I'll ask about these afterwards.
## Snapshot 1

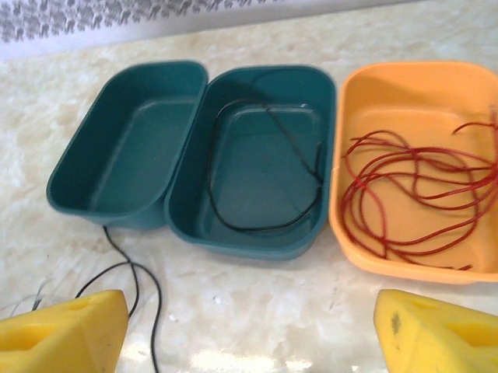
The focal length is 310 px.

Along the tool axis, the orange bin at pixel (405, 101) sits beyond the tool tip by 32.1 centimetres.
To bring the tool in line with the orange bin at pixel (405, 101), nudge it right.
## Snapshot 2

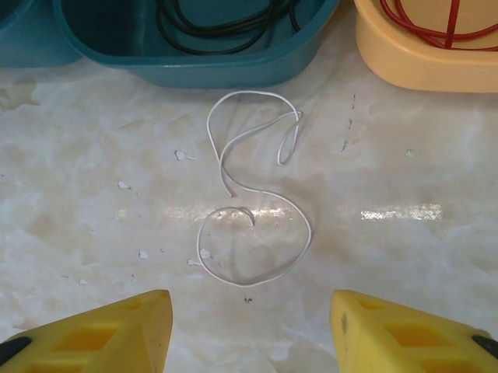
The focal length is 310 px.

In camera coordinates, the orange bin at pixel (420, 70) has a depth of 15.4 centimetres.
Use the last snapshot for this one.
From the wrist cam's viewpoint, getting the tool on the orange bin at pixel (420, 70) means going up.
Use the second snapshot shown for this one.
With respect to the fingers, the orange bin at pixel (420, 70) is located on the right.
